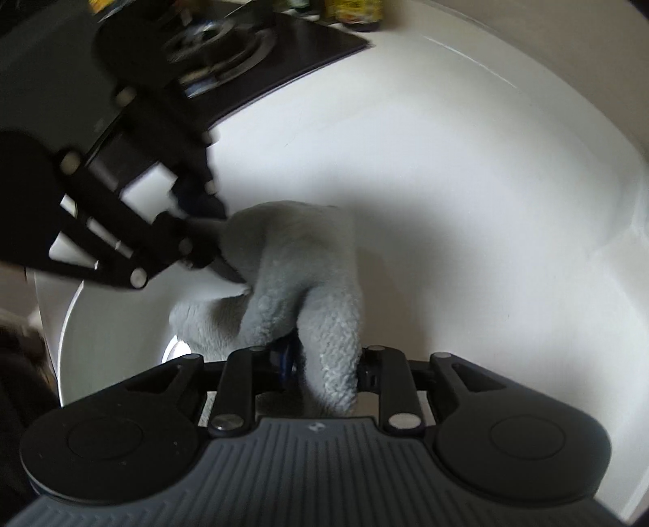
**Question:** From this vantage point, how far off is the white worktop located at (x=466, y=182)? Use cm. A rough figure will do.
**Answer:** 24

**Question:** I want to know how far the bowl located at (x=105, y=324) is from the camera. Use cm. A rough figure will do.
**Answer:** 22

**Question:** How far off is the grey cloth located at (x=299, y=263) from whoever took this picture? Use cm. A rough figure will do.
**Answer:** 11

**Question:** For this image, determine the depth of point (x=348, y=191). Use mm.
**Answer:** 248

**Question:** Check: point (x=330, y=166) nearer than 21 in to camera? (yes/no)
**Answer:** Yes

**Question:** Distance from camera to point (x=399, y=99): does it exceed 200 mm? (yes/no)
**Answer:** Yes

